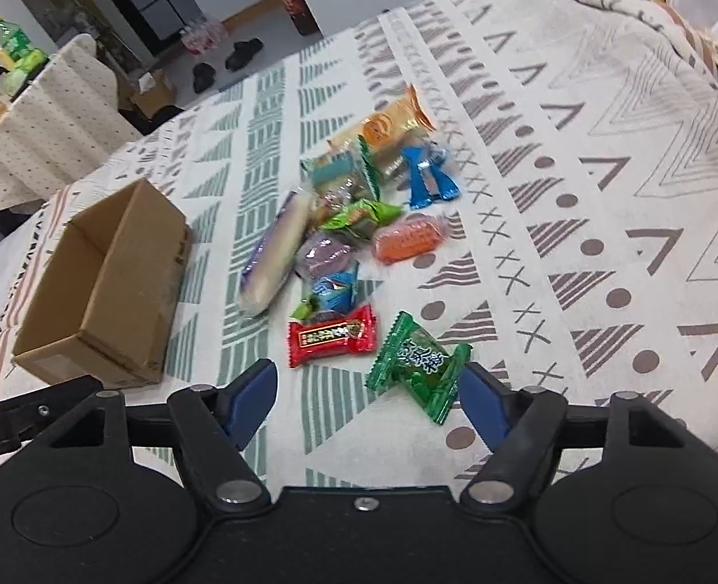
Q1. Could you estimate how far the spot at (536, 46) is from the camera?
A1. Around 399 mm

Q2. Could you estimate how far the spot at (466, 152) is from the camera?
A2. Around 374 mm

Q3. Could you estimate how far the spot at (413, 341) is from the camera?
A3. Around 262 mm

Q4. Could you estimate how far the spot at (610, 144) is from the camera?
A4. Around 301 mm

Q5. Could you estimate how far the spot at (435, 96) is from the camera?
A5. Around 435 mm

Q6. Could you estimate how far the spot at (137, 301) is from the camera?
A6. Around 358 mm

